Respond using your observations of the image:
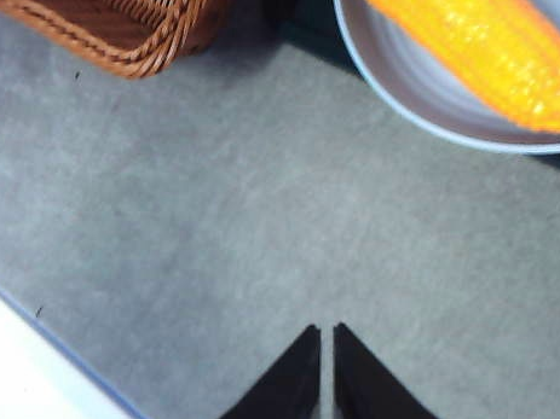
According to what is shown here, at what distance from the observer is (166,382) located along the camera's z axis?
0.32 m

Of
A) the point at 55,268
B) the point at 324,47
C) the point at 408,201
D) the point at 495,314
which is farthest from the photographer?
the point at 55,268

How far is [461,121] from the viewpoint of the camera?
9.66 inches

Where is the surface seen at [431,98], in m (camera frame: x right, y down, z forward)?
(0.073, -0.054, 0.258)

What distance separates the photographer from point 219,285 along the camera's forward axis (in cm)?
31.3

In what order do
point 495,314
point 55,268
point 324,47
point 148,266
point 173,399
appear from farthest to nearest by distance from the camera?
point 55,268, point 148,266, point 173,399, point 324,47, point 495,314

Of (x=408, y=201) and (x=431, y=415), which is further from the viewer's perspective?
(x=408, y=201)

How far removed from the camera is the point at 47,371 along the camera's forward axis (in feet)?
1.18

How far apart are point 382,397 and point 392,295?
0.617 feet

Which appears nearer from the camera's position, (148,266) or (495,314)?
(495,314)

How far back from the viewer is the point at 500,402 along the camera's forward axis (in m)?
0.24

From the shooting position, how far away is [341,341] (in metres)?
0.11

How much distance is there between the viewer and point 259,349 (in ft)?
0.97

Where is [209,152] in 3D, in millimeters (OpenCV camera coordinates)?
(-41, -34, 328)

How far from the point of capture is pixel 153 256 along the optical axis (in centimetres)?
33.6

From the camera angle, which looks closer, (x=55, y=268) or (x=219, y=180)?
(x=219, y=180)

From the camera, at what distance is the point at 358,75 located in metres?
0.29

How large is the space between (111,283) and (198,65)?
5.69 inches

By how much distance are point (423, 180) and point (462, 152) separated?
0.02 meters

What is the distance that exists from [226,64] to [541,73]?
18.5cm

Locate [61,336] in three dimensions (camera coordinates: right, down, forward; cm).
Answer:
(-13.8, 8.1, 36.0)

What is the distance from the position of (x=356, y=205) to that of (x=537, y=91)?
10.6 centimetres
